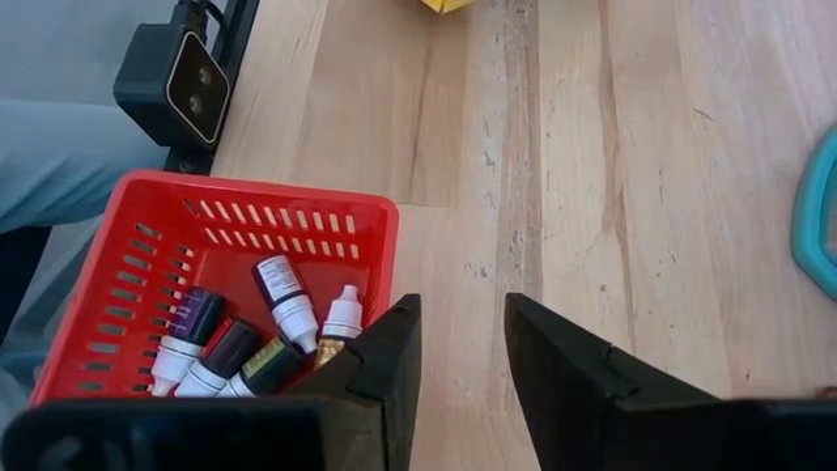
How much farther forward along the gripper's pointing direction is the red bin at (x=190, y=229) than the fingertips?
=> The red bin at (x=190, y=229) is 9.0 cm ahead.
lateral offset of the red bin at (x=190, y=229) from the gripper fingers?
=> 11.9 cm left or so.
